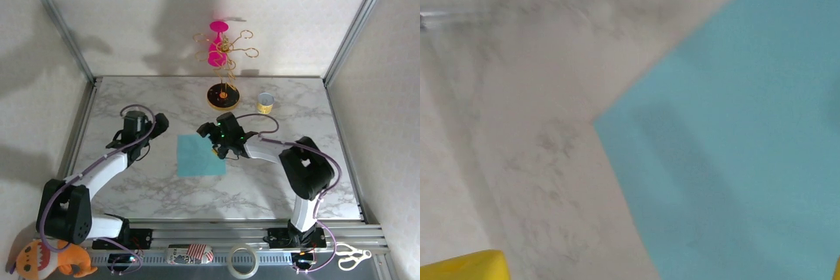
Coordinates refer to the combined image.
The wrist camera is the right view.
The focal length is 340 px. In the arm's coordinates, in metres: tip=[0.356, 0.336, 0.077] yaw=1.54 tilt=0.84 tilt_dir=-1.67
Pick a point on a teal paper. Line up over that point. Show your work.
Teal paper: at (809, 100)
Where the gripper would land: (791, 193)
Error right in the image ≈ 0.002 m
Error up in the image ≈ 0.037 m
Image right, in the arm's axes = (cos(yaw), sin(yaw)) = (cos(1.54), sin(1.54)) = (0.031, 1.000)
Image up, in the arm's axes = (-sin(yaw), cos(yaw)) = (-1.000, 0.031)
Move = error right × image right + error up × image up = 0.002 × (0.031, 1.000) + 0.037 × (-1.000, 0.031) = (-0.037, 0.003) m
Target = tip + move = (0.356, 0.336) + (-0.037, 0.003) = (0.319, 0.339) m
Length of the move = √((-0.037)² + 0.003²) = 0.037 m
Lined up already (within 0.02 m)? 0.037 ≥ 0.02, so no
